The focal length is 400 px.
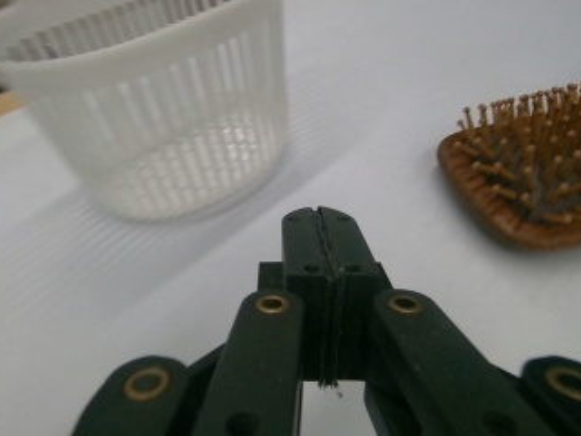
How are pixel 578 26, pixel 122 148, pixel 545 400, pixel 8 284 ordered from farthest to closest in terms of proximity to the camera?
pixel 578 26, pixel 8 284, pixel 122 148, pixel 545 400

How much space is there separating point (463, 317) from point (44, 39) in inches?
8.99

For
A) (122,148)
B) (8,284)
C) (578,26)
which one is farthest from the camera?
(578,26)

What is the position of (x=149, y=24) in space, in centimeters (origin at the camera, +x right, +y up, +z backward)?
(-8.0, 10.9, -21.9)

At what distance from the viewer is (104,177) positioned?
0.183 meters

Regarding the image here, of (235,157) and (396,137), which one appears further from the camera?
(396,137)

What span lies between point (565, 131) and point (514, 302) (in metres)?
0.084

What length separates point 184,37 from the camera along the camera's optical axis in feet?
0.483

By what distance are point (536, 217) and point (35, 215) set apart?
0.837ft

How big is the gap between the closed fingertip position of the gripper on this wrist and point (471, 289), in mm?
91

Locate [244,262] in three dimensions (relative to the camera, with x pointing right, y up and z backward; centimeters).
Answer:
(-2.2, -2.1, -18.6)

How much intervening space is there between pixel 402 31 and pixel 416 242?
23.2 centimetres

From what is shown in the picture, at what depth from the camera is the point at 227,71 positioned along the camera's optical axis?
16.8 cm

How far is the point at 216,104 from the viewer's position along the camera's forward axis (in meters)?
0.174

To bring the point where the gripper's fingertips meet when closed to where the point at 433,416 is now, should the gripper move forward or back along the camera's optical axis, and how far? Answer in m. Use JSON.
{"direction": "back", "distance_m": 0.064}

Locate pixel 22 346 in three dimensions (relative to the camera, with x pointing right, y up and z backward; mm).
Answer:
(-115, -55, -164)

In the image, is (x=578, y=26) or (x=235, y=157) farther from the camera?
(x=578, y=26)

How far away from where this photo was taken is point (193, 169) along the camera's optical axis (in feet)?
0.615

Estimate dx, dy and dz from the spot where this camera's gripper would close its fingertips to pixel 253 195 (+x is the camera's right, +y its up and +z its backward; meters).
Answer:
(-0.026, 0.020, -0.103)

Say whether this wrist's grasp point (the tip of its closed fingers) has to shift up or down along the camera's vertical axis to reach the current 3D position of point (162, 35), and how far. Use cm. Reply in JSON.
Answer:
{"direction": "up", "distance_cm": 7.5}

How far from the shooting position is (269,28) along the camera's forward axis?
174mm

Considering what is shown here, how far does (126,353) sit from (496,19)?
0.377 m

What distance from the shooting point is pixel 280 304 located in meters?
0.068

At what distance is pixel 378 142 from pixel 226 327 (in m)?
0.143

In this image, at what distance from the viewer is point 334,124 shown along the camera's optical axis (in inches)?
10.08

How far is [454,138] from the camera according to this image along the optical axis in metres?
0.208

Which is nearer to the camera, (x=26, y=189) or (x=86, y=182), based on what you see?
(x=86, y=182)
